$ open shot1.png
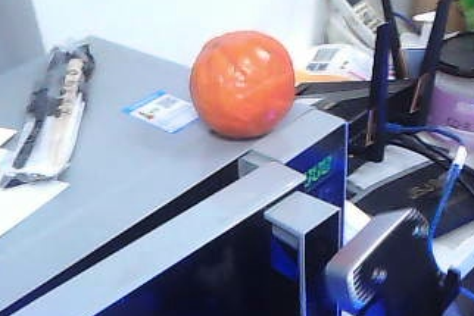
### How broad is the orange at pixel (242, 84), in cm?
The span of the orange at pixel (242, 84) from edge to edge is 7.5 cm.

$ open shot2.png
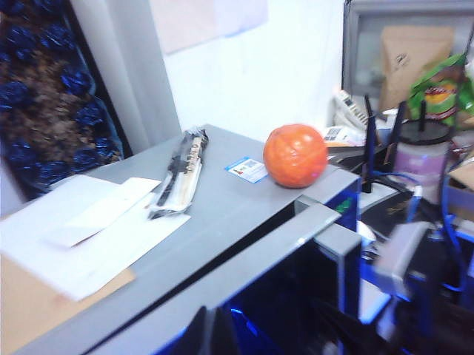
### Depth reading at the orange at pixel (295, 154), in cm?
Along the camera's viewing axis, the orange at pixel (295, 154) is 36.7 cm out.

